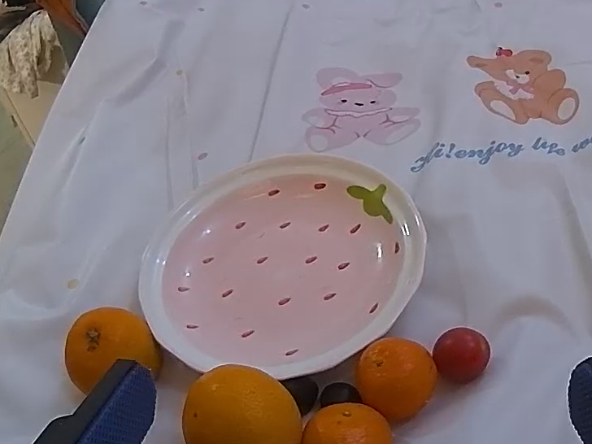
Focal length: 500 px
Could you tell me whether the red tomato at (462, 352) would fit into a gap 2 inches wide? Reply YES or NO.
YES

How far off is the pink strawberry-patterned ceramic plate from whoever took this picture?
14.0 inches

the depth at the red tomato at (462, 352)?
10.1 inches

How long would a straight line from the red tomato at (462, 352) to the pink strawberry-patterned ceramic plate at (285, 263) be?
6.0 inches

